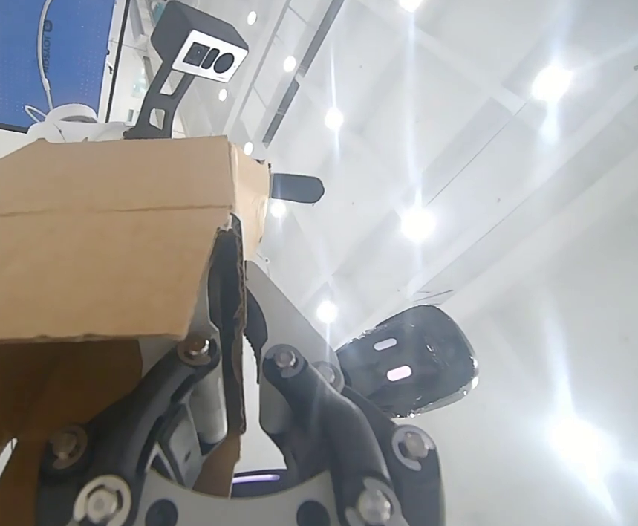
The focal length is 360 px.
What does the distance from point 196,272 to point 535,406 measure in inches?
186.89

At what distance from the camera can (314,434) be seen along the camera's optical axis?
7.5 cm

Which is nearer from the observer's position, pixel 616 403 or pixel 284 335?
pixel 284 335

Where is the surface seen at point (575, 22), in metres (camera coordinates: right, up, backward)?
(2.550, 2.381, -3.875)

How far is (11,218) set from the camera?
7.3 cm

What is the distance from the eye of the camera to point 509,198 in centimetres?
439.1

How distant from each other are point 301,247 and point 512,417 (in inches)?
138.65

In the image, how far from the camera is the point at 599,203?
154.86 inches

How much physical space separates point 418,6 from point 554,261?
348.3 cm

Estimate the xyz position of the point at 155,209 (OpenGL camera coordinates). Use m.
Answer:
(-0.041, 0.014, -0.085)

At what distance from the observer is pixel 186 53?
0.231m

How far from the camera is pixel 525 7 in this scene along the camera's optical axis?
4.094 meters

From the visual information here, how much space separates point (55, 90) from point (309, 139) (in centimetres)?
398.4

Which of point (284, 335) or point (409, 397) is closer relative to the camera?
point (284, 335)

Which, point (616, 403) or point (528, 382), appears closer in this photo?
point (616, 403)

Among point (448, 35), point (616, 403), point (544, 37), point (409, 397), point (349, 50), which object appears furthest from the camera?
point (349, 50)

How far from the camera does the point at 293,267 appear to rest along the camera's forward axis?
6.056 m

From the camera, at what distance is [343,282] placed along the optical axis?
5581mm

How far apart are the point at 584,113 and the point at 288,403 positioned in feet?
16.168

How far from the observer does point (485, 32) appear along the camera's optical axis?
433.6 cm

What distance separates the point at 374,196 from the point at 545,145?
1.957 meters

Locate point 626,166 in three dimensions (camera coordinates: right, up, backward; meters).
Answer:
(2.893, 0.909, -3.814)

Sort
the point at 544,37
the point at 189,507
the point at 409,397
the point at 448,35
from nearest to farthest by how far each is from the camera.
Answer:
the point at 189,507 → the point at 409,397 → the point at 544,37 → the point at 448,35
